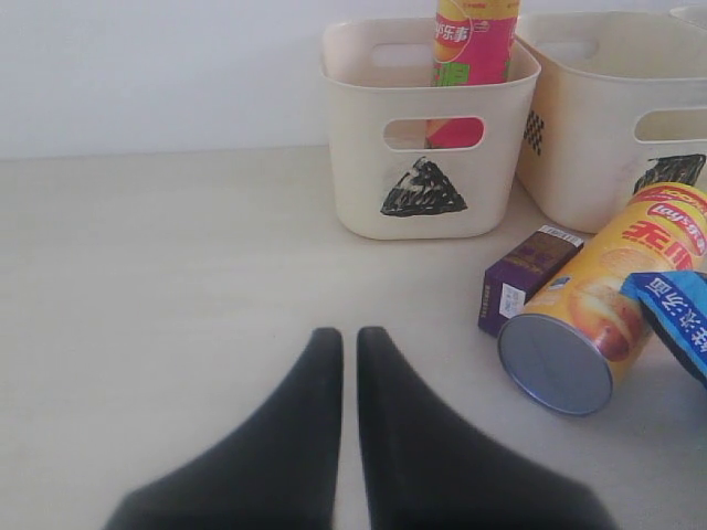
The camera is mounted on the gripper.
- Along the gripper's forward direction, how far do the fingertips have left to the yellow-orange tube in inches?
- 7.1 inches
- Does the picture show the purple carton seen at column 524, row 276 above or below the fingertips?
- Above
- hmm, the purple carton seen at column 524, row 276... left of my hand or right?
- Right
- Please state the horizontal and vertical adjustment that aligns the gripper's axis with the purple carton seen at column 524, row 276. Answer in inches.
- 4.4 inches right and 3.0 inches down
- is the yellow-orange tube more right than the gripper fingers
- Yes
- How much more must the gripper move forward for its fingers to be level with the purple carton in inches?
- 9.0 inches
